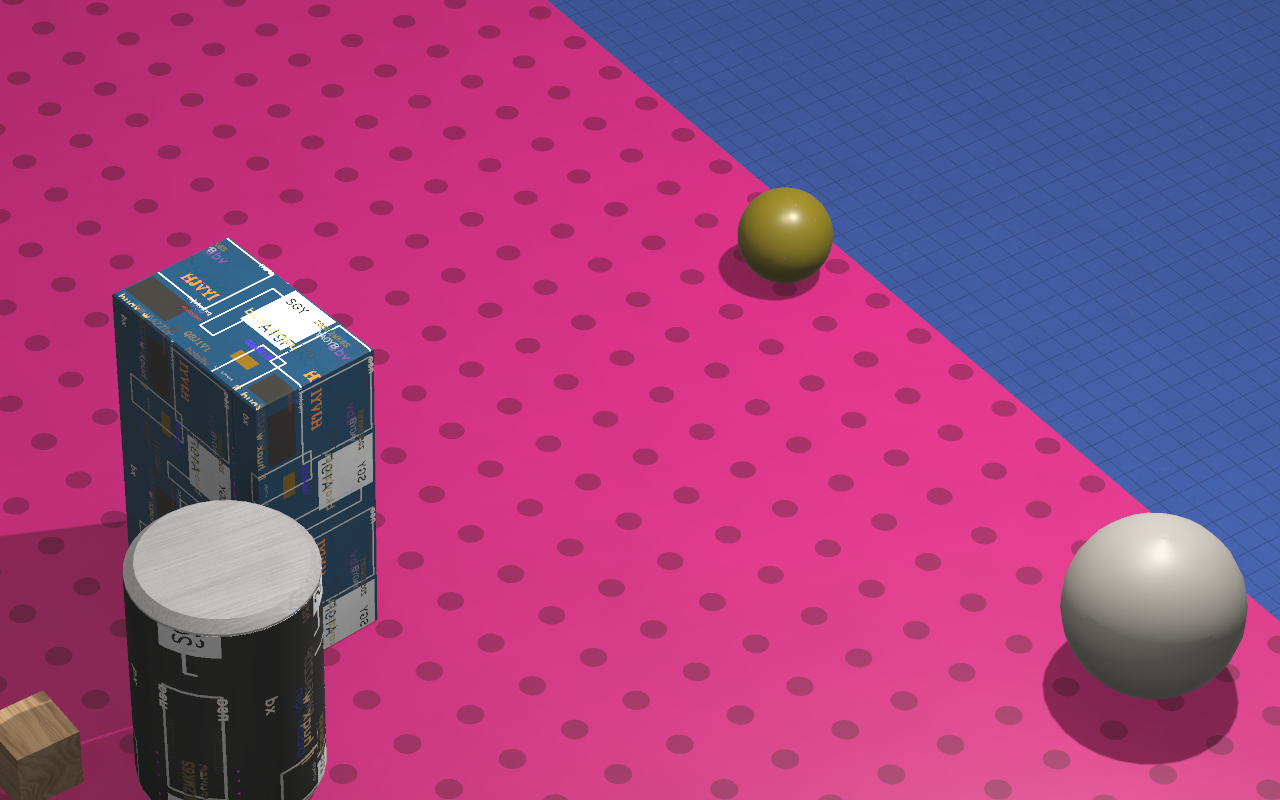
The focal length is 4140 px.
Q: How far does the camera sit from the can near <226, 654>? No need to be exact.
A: approximately 1.5 m
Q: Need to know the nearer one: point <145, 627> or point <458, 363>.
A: point <145, 627>
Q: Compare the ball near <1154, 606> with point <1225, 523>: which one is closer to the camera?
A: the ball near <1154, 606>
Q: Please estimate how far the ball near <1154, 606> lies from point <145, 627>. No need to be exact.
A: approximately 0.4 m
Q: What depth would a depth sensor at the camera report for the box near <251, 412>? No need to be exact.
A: approximately 1.6 m
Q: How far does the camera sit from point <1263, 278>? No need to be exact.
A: approximately 2.9 m
